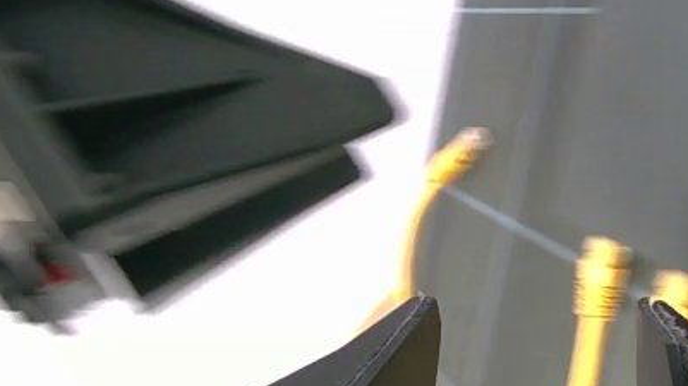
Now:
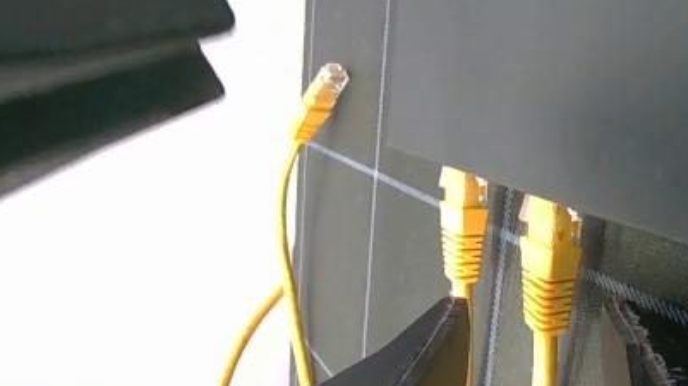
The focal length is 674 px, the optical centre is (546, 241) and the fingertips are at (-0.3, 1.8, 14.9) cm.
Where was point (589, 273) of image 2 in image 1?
out of view
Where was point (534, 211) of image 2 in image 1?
[671, 276]
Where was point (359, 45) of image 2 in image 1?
[500, 116]
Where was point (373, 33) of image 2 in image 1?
[516, 112]
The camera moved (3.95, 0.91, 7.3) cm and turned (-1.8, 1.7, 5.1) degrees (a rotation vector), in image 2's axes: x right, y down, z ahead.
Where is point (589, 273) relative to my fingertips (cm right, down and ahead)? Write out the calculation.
In image 1: out of view, so can't triangulate
Depth by eye ≈ 16.3 cm
Right of the camera = (x - centre x) × depth / focal length = (589 - 546) × 16.3 / 674 = 1.0 cm
Down from the camera = (y - centre y) × depth / focal length = (273 - 241) × 16.3 / 674 = 0.8 cm
From the fingertips = (right, down, depth) - fingertips = (1.0, 0.8, 16.3) - (-0.3, 1.8, 14.9) = (1.3, -1.0, 1.4) cm
Between the fingers? no
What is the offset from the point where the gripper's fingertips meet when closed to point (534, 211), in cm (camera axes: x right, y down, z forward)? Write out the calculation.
In image 1: (671, 276)
Lens distortion: small
With the camera's turn undone = (671, 276) rotated by (1.8, -1.7, -5.1) degrees = (652, 244)
Disparity in x = 652 - 534 = 118 px
Pixels from centre = 652 - 546 = 106 px
Depth = (focal length × move right - pixels from centre × move ahead) / disparity = (674 × 3.95 - 106 × 7.3) / 118 = (2662.3 - 773.8) / 118 = 1888.5 / 118 = 16.0 cm
Right of the camera = (x - centre x) × depth / focal length = (534 - 546) × 16.0 / 674 = -0.3 cm
Down from the camera = (y - centre y) × depth / focal length = (211 - 241) × 16.0 / 674 = -0.7 cm
From the fingertips = (right, down, depth) - fingertips = (-0.3, -0.7, 16.0) - (-0.3, 1.8, 14.9) = (0.0, -2.5, 1.1) cm
Between the fingers? no
